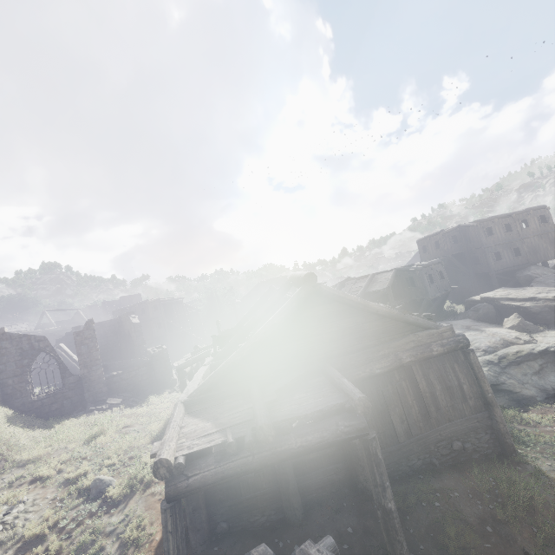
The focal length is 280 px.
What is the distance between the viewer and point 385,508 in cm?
602

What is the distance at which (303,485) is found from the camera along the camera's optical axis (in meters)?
7.90

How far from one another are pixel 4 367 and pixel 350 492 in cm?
2170

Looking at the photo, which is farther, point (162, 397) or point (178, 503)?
point (162, 397)

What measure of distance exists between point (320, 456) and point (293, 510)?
4.84 feet

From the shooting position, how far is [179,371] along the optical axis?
1689 cm

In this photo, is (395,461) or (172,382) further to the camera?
(172,382)

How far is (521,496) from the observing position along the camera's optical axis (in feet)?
23.8

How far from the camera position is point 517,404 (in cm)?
1222

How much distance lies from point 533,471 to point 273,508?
7516 mm

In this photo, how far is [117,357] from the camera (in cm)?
3762

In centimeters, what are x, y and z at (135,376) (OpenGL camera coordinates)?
(-1113, -779, -2178)

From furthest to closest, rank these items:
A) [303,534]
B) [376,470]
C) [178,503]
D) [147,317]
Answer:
[147,317] > [303,534] > [376,470] > [178,503]

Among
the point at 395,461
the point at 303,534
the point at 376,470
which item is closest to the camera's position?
the point at 376,470

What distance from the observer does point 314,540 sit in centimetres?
703

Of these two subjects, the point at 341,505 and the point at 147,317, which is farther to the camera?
the point at 147,317

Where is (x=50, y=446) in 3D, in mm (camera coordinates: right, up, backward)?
(-11070, -8234, -13547)

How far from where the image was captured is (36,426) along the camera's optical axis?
15.2 meters

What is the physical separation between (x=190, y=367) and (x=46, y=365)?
2224 cm

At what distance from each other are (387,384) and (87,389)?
20.6 metres

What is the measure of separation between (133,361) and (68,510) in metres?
18.6

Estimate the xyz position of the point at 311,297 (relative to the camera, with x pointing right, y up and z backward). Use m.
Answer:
(1.07, -0.64, -8.70)

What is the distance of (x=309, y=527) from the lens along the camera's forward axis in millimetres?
7359
